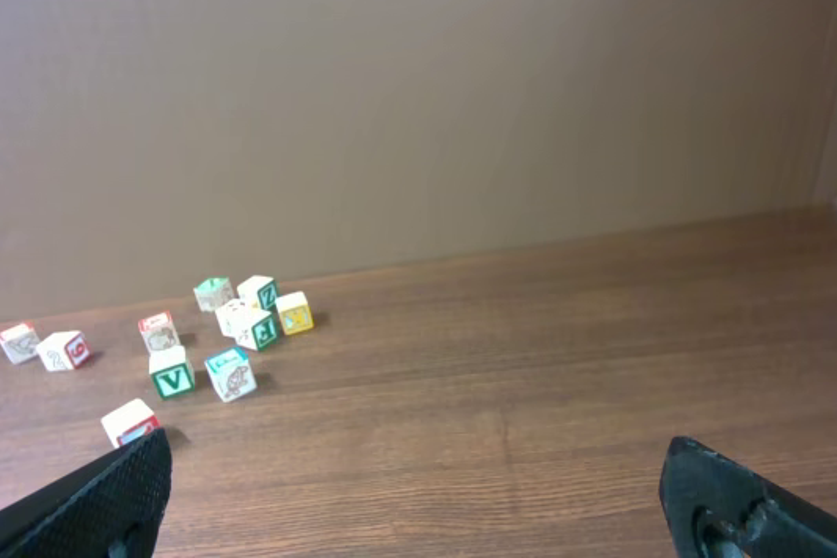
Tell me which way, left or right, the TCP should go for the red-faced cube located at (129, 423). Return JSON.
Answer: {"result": "left"}
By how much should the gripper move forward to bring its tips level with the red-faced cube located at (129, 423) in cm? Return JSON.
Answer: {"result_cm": 21.4}
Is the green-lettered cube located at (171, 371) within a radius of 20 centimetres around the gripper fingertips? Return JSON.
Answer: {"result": false}
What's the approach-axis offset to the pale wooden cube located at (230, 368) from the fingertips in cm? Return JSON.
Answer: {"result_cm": 27.3}
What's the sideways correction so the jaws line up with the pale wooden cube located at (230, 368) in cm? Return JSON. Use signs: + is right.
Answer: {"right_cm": -15.4}
